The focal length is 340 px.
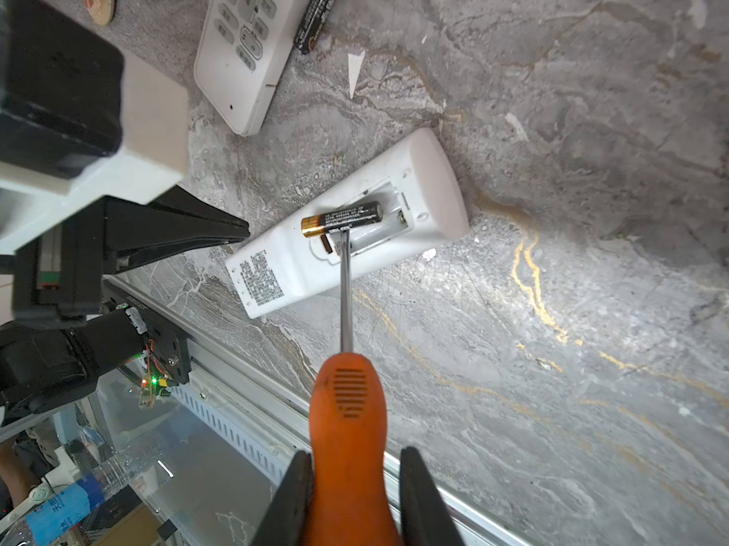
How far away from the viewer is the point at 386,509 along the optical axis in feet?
0.236

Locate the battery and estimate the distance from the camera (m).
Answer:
(343, 219), 0.167 m

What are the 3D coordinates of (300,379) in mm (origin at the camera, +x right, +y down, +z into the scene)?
(-54, 82, 275)

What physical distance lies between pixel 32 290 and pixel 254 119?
0.441ft

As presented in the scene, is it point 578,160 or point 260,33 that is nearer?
point 578,160

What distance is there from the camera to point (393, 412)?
0.228 m

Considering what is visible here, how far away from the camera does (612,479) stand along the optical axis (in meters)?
0.163

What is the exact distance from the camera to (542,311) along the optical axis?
0.156 m

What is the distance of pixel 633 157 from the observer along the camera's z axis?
124mm

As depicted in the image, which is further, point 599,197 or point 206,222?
point 206,222

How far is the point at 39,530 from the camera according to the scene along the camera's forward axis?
1.773 ft

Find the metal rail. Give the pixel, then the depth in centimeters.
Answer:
[257,397], 32.4 centimeters

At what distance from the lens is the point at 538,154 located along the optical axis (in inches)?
5.50

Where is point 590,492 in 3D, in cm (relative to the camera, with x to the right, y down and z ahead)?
(11.2, 10.2, 17.0)

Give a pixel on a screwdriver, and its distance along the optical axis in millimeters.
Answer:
(347, 413), 82 millimeters

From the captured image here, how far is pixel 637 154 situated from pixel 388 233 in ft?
0.319

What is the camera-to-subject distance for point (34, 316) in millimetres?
127

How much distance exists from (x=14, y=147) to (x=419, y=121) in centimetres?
14.3

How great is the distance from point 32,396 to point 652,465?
0.458 meters

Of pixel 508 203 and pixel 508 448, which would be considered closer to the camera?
pixel 508 203
